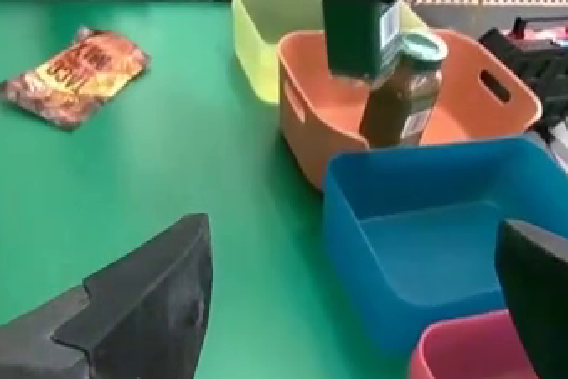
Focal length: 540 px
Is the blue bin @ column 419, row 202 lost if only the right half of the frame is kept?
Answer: no
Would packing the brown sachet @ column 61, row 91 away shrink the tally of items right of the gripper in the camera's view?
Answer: no
